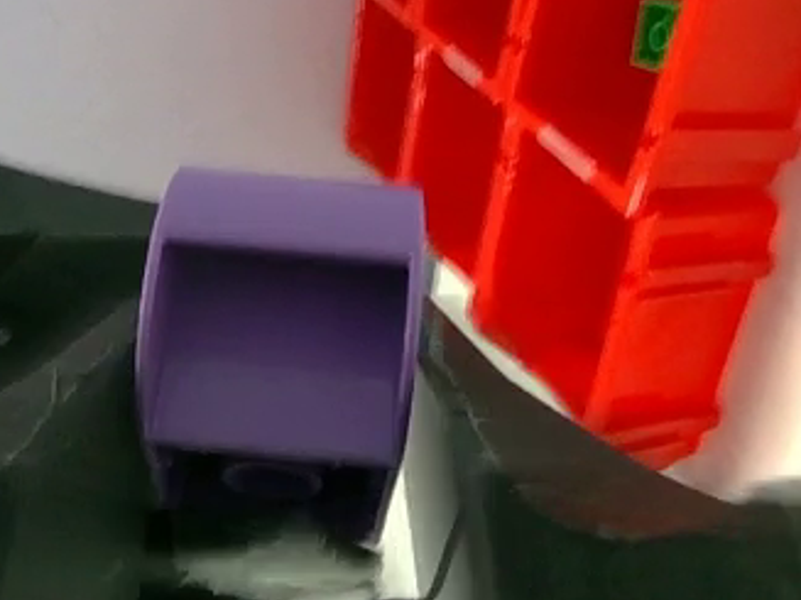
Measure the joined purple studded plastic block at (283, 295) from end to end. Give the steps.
Real size ≈ 4.4 cm
Endpoints: (256, 507), (299, 179)
Apparent size = √((299 - 256)² + (507 - 179)²) = 331 px
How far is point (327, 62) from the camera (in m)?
0.727
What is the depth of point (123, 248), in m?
0.166
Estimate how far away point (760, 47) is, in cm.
37.8
